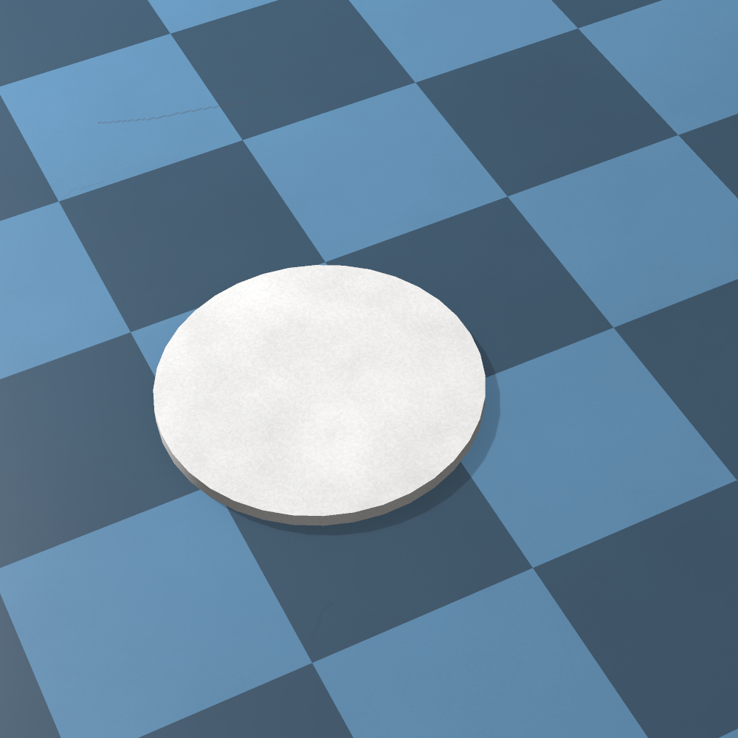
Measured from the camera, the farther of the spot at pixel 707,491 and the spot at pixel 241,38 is the spot at pixel 241,38.
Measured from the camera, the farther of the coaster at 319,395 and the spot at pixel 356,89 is the spot at pixel 356,89.
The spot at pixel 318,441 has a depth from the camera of 44.3 centimeters.
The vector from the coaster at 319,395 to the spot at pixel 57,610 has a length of 8.9 centimeters.
